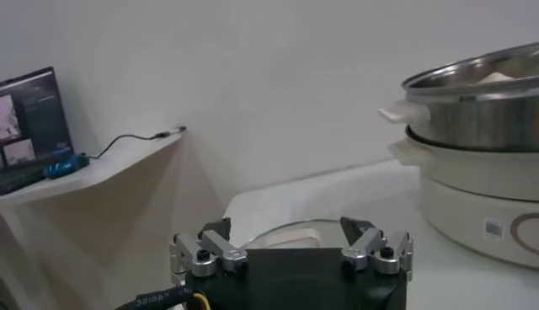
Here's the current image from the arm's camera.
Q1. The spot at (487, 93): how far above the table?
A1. It's 20.9 centimeters up.

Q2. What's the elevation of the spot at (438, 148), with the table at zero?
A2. Its height is 14.8 centimeters.

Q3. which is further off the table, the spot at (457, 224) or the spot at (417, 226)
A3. The spot at (457, 224) is higher.

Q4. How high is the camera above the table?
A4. It's 28.1 centimeters up.

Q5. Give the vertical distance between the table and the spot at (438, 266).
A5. Its height is 0.0 centimeters.

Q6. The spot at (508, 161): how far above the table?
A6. Its height is 13.9 centimeters.

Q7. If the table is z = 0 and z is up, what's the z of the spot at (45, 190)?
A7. Its height is 21.0 centimeters.

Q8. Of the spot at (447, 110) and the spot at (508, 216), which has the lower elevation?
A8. It's the spot at (508, 216).

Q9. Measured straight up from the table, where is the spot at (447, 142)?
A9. Its height is 15.4 centimeters.

